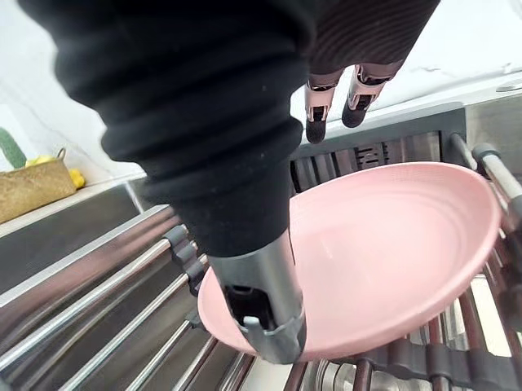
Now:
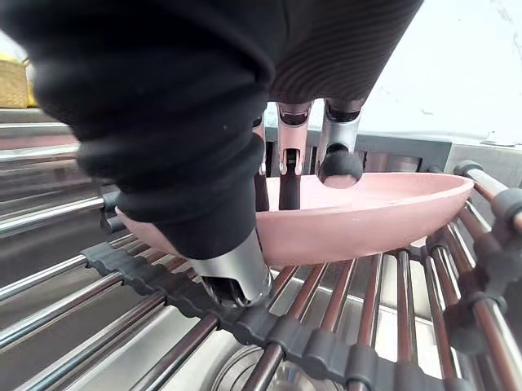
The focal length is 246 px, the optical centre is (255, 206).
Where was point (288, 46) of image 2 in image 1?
on the gripper
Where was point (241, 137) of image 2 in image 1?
on the gripper
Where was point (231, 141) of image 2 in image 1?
on the gripper
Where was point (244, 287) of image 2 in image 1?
moved
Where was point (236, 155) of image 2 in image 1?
on the gripper
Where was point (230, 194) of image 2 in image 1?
on the gripper
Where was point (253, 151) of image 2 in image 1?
on the gripper
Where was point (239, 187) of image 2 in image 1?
on the gripper
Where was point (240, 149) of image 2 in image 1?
on the gripper
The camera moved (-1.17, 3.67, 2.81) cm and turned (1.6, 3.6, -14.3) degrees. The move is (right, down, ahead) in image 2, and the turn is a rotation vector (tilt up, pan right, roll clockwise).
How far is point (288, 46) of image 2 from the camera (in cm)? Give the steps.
In image 1: it moves with the camera, so can't triangulate
Depth ≈ 6.1 cm
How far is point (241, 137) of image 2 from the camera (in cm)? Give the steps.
In image 1: it moves with the camera, so can't triangulate
Depth ≈ 5.7 cm
